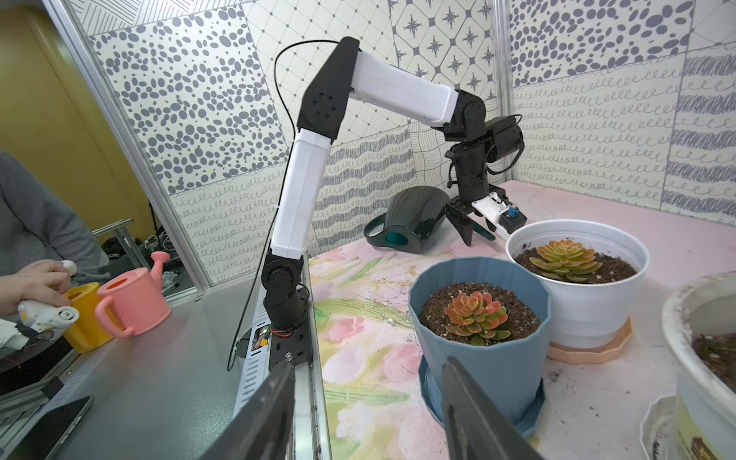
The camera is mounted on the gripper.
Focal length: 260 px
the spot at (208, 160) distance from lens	65.9 centimetres
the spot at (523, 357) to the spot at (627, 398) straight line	16.0 centimetres
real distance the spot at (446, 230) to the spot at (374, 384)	43.1 centimetres
